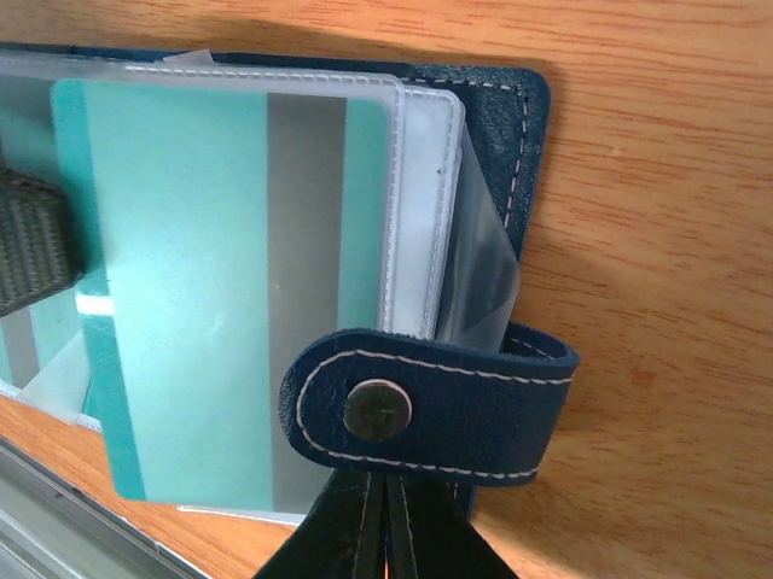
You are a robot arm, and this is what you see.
[request] Picture a shutter sliding up over the image from the bottom. Which gets covered first: the teal credit card seen at (x=181, y=241) or the tab clasp seen at (x=435, y=404)?
[reply] the tab clasp
[request] If I crop a thin strip at a time from the right side, which of the teal credit card seen at (x=181, y=241) or the tab clasp seen at (x=435, y=404) stays in the picture longer?
[reply] the teal credit card
[request] If the tab clasp seen at (x=435, y=404) is going to bump into the teal credit card seen at (x=181, y=241) by moving sideways, it has to move which way in the picture, left or right?
[reply] left
